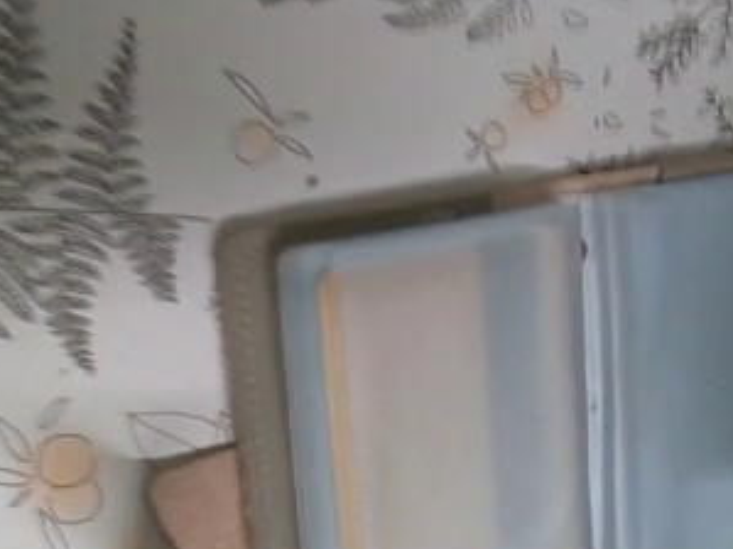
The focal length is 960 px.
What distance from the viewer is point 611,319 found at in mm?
217

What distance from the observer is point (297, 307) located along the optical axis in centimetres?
17.6

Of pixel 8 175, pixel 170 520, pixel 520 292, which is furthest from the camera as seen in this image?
pixel 520 292

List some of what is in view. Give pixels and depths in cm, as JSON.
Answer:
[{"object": "tan card", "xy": [432, 439], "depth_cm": 19.2}, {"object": "holder", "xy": [545, 415], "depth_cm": 20.7}]

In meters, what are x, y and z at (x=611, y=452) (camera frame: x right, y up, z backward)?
(0.055, -0.041, -0.222)

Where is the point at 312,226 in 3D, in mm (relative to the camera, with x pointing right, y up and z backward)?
(-10, 9, -180)

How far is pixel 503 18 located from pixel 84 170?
0.090m

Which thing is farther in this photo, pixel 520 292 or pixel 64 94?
pixel 520 292

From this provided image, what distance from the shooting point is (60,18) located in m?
0.155

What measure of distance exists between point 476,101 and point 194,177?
61mm

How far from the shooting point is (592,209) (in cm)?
20.1

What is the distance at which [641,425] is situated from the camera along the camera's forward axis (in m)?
0.226

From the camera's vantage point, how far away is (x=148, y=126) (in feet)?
0.541

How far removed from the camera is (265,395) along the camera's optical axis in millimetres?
180

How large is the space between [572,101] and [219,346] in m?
0.091

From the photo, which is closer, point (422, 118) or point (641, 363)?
point (422, 118)

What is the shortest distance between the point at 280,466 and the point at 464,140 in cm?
7.4

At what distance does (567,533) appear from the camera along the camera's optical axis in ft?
0.700
